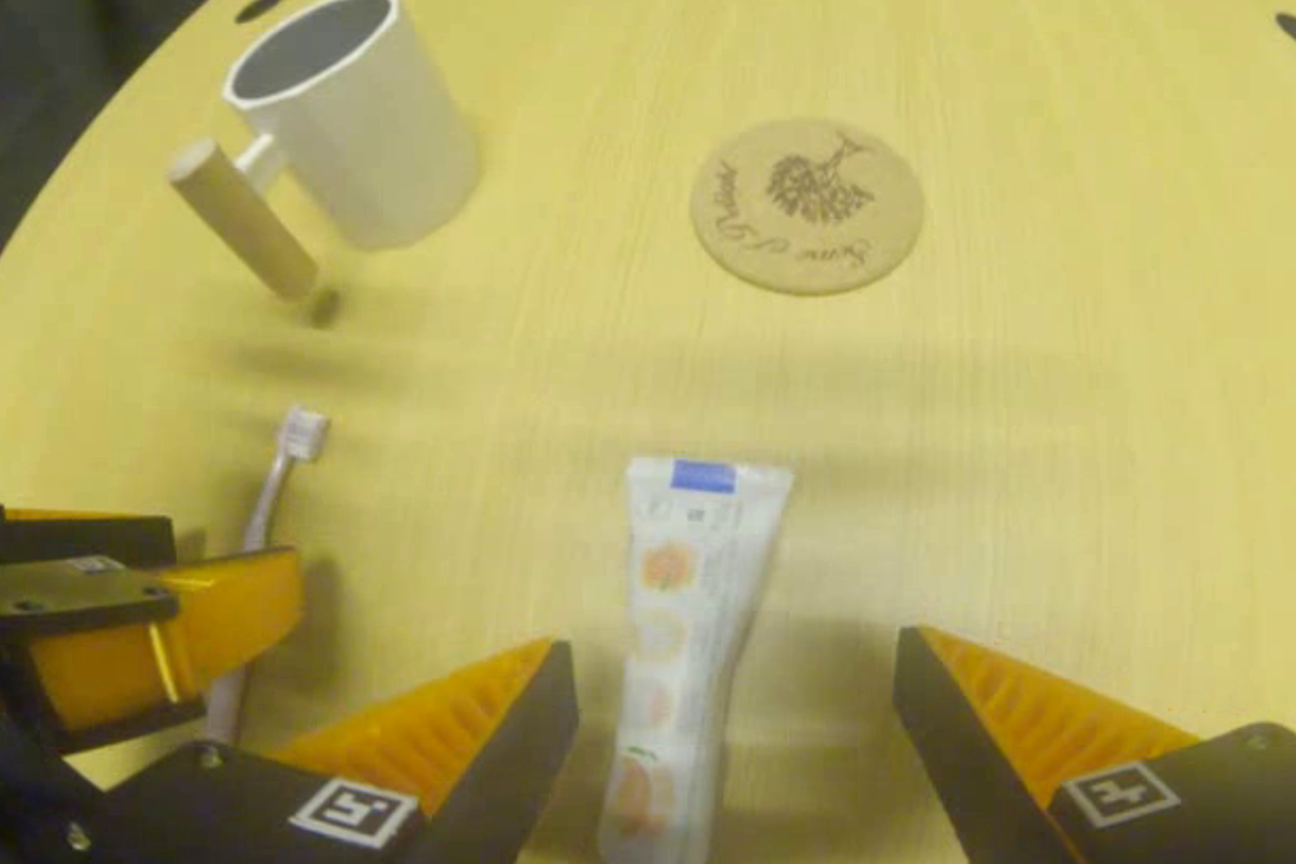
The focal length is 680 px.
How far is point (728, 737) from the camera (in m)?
0.17
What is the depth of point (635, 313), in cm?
24.5
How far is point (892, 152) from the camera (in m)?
0.27
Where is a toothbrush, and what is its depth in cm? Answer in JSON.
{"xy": [301, 435], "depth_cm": 21.8}
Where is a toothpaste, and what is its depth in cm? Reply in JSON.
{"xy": [707, 505], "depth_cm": 19.3}
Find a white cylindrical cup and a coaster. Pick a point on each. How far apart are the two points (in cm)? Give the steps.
White cylindrical cup: pixel (339, 94), depth ≈ 19.1 cm
Coaster: pixel (801, 190), depth ≈ 26.5 cm
Difference across the image ≈ 16.3 cm
Depth difference = 26.5 - 19.1 = 7.4 cm
Total distance = √(difference across the image² + depth difference²) = √(16.3² + 7.4²) = 17.9 cm
